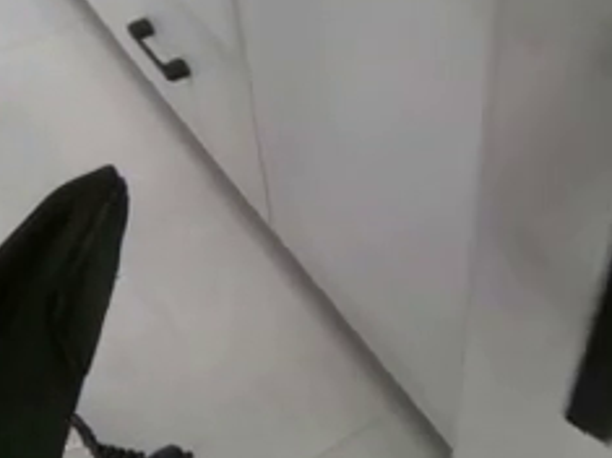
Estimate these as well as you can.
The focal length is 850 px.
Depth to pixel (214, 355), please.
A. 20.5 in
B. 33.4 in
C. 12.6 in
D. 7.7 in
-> B
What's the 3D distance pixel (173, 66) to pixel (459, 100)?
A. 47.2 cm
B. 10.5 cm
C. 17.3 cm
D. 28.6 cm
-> A
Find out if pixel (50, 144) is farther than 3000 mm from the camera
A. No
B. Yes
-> A
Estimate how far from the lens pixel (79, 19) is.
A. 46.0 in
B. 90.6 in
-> A
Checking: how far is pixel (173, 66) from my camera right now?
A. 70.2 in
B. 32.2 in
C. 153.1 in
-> B
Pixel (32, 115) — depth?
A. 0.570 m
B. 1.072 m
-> B
